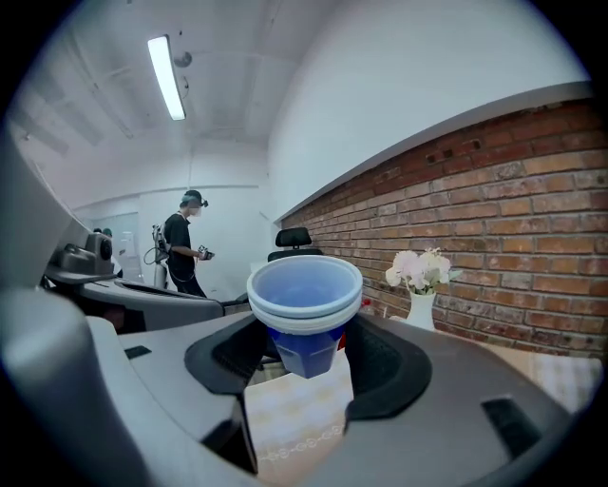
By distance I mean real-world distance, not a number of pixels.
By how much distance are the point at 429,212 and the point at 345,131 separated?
1.984 feet

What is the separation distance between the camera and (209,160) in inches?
83.77

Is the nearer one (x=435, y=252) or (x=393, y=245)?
(x=435, y=252)

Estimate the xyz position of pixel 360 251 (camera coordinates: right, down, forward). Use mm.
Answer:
(349, 59, 874)

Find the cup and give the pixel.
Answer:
(305,305)

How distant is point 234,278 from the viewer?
2.329m

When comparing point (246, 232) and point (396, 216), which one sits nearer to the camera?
point (396, 216)

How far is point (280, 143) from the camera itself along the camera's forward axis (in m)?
1.774

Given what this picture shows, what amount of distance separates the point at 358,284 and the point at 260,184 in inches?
111.13

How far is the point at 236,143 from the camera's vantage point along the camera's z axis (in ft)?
7.558

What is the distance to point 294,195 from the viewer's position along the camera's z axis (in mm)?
1449

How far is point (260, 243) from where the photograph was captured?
252.6 centimetres

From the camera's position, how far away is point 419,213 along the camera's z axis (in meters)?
0.519

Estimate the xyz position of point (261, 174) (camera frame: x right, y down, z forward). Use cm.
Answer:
(-83.2, -128.9, 252.4)

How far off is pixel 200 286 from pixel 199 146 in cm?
258.0

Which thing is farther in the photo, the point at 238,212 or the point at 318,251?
the point at 238,212

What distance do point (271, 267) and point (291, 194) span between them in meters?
1.527

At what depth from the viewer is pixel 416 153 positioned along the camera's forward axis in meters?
0.477
